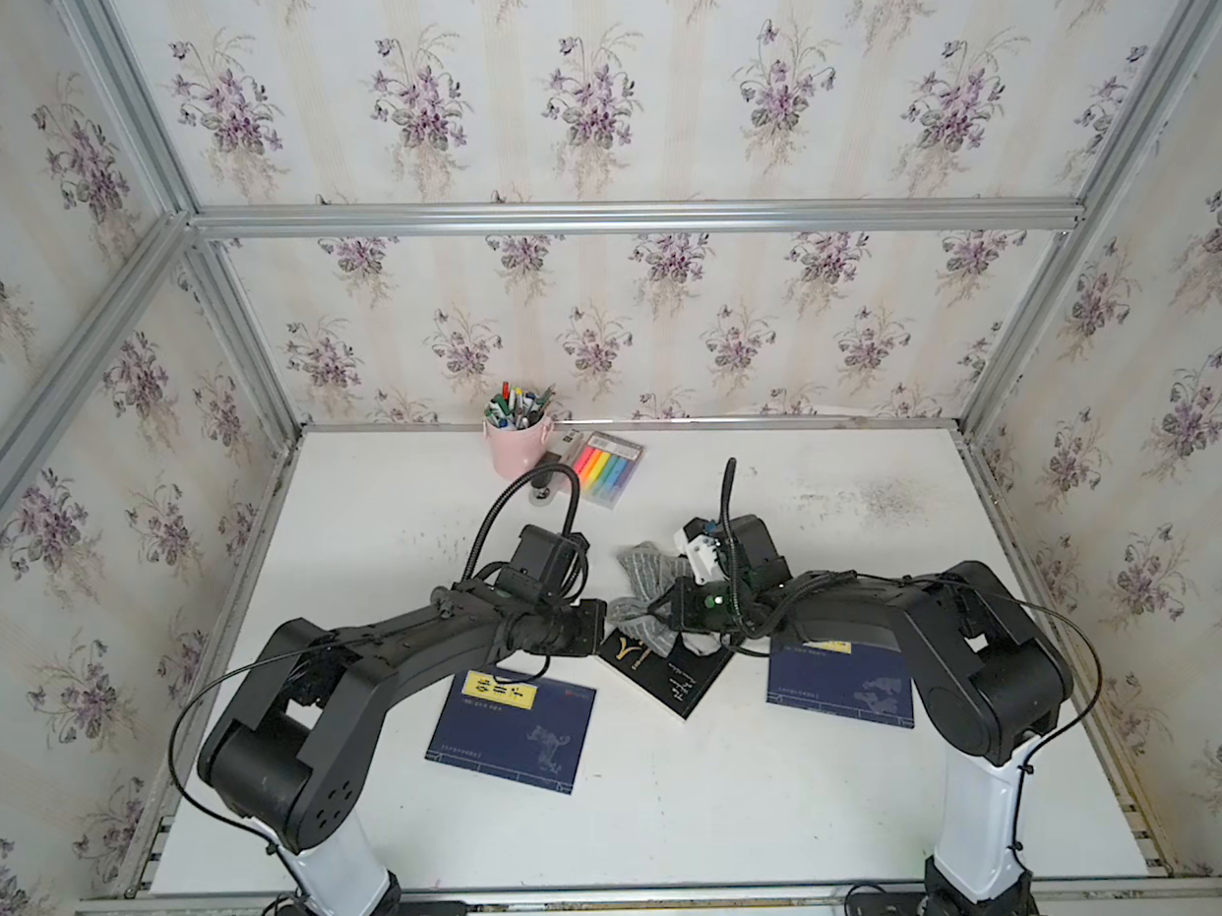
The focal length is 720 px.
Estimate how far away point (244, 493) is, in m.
1.15
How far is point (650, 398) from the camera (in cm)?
125.2
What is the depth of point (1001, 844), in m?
0.60
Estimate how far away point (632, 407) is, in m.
1.26
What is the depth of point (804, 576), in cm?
79.2
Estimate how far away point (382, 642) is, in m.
0.53
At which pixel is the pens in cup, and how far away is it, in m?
(515, 408), 1.127 m
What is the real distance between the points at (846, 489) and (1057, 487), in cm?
30.2
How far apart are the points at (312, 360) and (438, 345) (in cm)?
20.9
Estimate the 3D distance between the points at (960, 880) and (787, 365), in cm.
80.8
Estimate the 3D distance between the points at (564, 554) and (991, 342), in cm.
83.0
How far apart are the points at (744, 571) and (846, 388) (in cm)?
57.8
